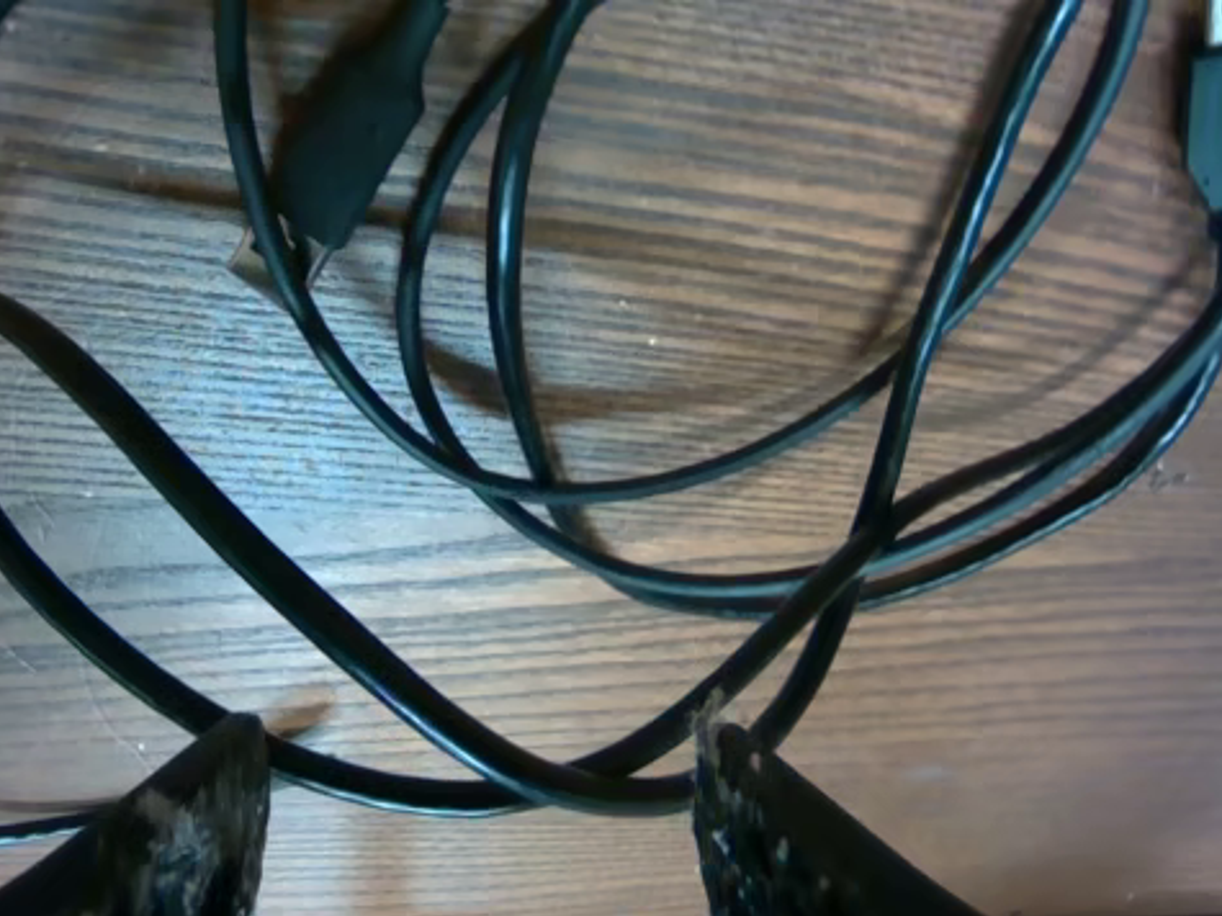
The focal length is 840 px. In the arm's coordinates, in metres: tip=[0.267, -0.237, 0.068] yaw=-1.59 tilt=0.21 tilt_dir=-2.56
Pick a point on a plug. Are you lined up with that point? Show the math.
Plug: at (348, 129)
Spot straight below the gripper: (439, 414)
Gap right in the picture: about -0.012 m
Gap up in the picture: about 0.051 m
Picture right, in the arm's axes = (cos(yaw), sin(yaw)) = (cos(-1.59), sin(-1.59)) = (-0.019, -1.000)
Picture up, in the arm's axes = (-sin(yaw), cos(yaw)) = (1.000, -0.019)
Move = gap right * picture right + gap up * picture up = -0.012 * (-0.019, -1.000) + 0.051 * (1.000, -0.019) = (0.051, 0.011) m
Goal = tip + move = (0.267, -0.237) + (0.051, 0.011) = (0.318, -0.226) m
Length of the move = sqrt(0.051^2 + 0.011^2) = 0.052 m
Lined up (within 0.02 m)? 0.052 >= 0.02, so no
